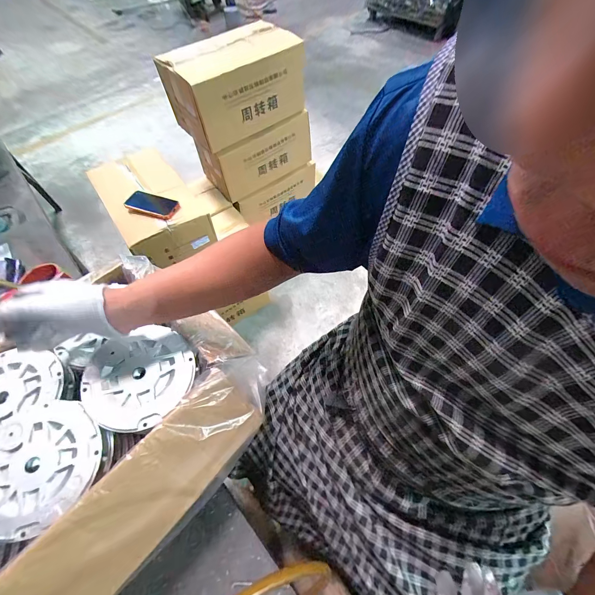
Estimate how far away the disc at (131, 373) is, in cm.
37.8
